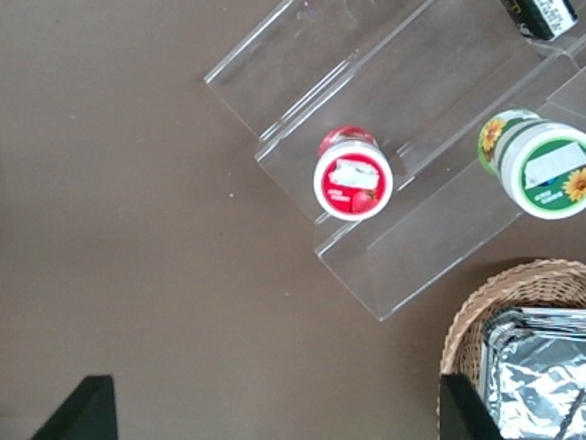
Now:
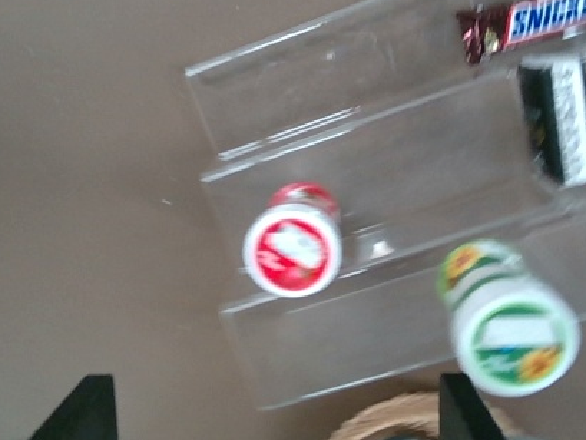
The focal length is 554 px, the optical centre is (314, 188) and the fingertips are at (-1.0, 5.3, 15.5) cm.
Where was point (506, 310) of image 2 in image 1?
[536, 151]
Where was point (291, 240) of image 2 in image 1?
[349, 171]
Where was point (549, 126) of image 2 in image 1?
out of view
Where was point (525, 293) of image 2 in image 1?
[546, 132]
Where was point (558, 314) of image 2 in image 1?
[579, 138]
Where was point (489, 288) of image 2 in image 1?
[517, 141]
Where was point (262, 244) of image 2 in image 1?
[328, 184]
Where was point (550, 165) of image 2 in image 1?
[534, 28]
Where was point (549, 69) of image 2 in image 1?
out of view
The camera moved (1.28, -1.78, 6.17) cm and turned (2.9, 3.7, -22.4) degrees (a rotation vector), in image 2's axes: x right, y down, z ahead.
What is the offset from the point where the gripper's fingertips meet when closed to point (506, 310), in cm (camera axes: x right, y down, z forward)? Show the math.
In image 1: (536, 151)
Lens distortion: small
Corrected for the turn = (536, 151) rotated by (-2.9, -3.7, 22.4) degrees = (489, 258)
Shift in y = 258 - 310 = -52 px
Pixels from centre = 258 - 188 = 70 px
Depth = (focal length * move down - pixels from centre * move ahead) / shift = (554 * (-1.78) - 70 * 6.17) / (-52) = (-986.12 - 431.9) / (-52) = -1418.02 / (-52) = 27.3 cm
Right of the camera = (x - centre x) * depth / focal length = (506 - 314) * 27.3 / 554 = 9.5 cm
Down from the camera = (y - centre y) * depth / focal length = (310 - 188) * 27.3 / 554 = 6.0 cm
From the fingertips = (right, down, depth) - fingertips = (9.5, 6.0, 27.3) - (-1.0, 5.3, 15.5) = (10.5, 0.7, 11.8) cm
Between the fingers? no
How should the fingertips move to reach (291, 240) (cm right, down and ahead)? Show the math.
In image 1: (349, 171)
Lens distortion: small
Corrected for the turn = (349, 171) rotated by (-2.9, -3.7, 22.4) degrees = (312, 206)
Shift in y = 206 - 240 = -34 px
Pixels from centre = 206 - 188 = 18 px
Depth = (focal length * move down - pixels from centre * move ahead) / shift = (554 * (-1.78) - 18 * 6.17) / (-34) = (-986.12 - 111.06) / (-34) = -1097.18 / (-34) = 32.3 cm
Right of the camera = (x - centre x) * depth / focal length = (291 - 314) * 32.3 / 554 = -1.3 cm
Down from the camera = (y - centre y) * depth / focal length = (240 - 188) * 32.3 / 554 = 3.0 cm
From the fingertips = (right, down, depth) - fingertips = (-1.3, 3.0, 32.3) - (-1.0, 5.3, 15.5) = (-0.3, -2.3, 16.8) cm
Between the fingers? no
